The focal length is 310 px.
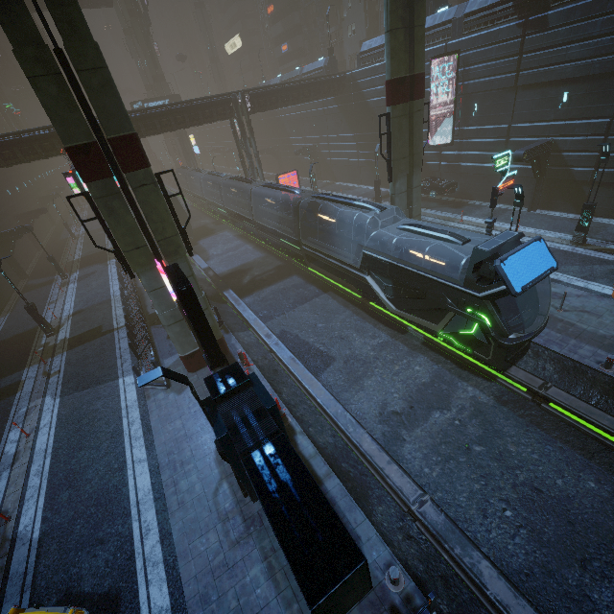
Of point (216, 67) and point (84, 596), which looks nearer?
point (84, 596)

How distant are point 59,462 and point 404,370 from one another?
14921mm

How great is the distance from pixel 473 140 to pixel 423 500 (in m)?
27.8

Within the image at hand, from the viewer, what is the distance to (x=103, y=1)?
46438 mm

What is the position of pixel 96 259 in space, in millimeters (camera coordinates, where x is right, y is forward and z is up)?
(-23258, 33906, 5245)

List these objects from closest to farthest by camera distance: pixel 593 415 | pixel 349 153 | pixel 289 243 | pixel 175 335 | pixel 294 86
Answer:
pixel 593 415 → pixel 175 335 → pixel 289 243 → pixel 294 86 → pixel 349 153

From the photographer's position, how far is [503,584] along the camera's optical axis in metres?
7.40

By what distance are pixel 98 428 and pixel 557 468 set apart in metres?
17.5

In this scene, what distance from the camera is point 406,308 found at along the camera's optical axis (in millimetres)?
14711

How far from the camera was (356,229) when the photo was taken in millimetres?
16266

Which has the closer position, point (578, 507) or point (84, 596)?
point (84, 596)

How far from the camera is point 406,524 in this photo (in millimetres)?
9281

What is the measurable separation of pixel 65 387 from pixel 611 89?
35177mm

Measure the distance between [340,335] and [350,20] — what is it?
5235 cm

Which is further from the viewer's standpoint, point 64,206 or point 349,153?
point 64,206

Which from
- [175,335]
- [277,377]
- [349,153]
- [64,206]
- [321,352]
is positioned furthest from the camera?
[64,206]

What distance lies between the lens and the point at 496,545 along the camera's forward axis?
8586 mm

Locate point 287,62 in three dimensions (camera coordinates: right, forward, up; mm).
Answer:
(-3694, 57656, 45855)

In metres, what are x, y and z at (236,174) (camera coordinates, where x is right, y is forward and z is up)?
(-15.48, 67.38, 29.16)

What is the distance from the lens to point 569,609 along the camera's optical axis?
737cm

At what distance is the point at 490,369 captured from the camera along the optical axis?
13242 mm

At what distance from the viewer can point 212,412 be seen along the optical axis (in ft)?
28.0

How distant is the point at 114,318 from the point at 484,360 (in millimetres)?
22750
